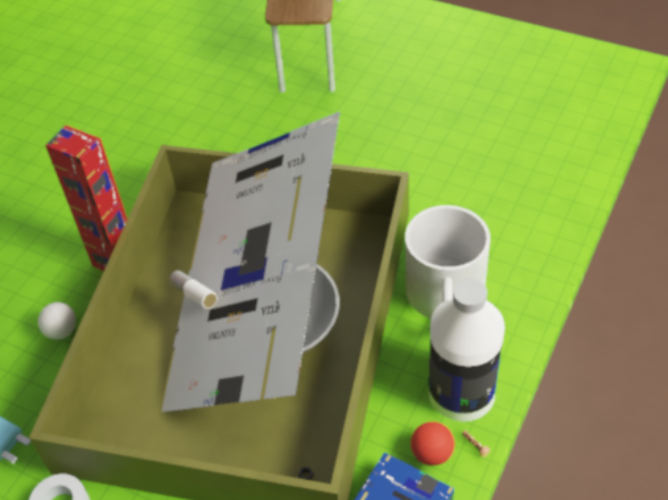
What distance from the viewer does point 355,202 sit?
1.169 m

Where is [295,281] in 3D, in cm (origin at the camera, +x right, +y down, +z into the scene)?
(-3.7, 3.0, 94.0)

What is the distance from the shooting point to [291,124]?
1290 millimetres

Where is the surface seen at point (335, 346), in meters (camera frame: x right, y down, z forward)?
(0.002, 0.104, 1.062)

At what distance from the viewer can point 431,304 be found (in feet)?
3.479

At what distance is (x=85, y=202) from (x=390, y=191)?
346 millimetres

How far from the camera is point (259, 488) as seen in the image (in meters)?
0.905

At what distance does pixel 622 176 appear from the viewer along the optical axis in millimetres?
1201

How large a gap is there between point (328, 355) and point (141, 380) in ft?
0.660

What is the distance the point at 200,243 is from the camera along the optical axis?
109.1cm

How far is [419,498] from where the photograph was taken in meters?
0.920

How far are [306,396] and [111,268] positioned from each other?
0.252 meters

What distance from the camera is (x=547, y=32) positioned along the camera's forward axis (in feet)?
4.525

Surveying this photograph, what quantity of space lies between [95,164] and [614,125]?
0.655 m

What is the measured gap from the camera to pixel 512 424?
995 millimetres

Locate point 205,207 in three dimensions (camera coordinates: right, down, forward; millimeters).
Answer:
(-146, -48, 1112)
